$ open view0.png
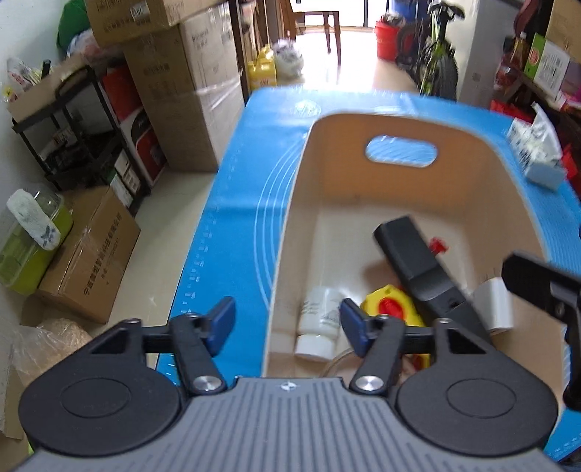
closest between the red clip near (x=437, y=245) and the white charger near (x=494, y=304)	white charger
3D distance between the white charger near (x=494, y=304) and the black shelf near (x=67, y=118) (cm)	95.9
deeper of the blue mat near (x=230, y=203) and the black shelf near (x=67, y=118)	black shelf
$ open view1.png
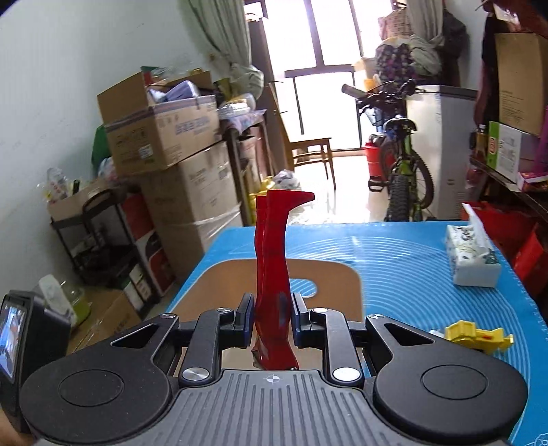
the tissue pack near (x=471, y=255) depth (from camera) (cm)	33.5
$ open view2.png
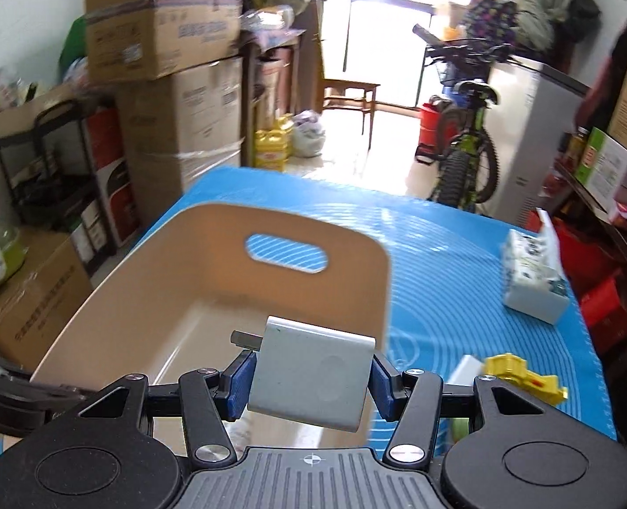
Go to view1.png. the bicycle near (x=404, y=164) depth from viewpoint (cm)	91.7
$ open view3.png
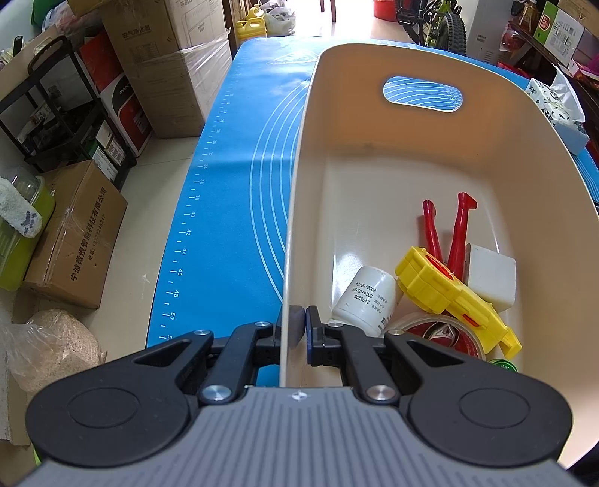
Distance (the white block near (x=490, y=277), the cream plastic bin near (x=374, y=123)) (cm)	17.6
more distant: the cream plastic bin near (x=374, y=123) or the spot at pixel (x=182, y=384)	cream plastic bin near (x=374, y=123)
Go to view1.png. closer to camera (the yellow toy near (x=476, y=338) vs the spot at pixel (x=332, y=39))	yellow toy near (x=476, y=338)
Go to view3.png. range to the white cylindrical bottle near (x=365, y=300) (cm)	16.8
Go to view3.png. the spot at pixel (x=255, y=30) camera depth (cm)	103.4
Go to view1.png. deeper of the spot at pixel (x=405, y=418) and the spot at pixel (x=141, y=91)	spot at pixel (x=141, y=91)
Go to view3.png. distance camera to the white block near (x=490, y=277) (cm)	18.2
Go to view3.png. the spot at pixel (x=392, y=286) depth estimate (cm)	17.3
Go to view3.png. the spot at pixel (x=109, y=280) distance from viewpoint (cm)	70.2
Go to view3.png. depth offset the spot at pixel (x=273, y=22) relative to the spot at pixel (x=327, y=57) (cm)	103.1
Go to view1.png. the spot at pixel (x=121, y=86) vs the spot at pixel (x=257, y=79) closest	spot at pixel (x=121, y=86)
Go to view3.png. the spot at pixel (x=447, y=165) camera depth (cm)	26.1
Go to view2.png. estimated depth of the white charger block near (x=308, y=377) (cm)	11.2
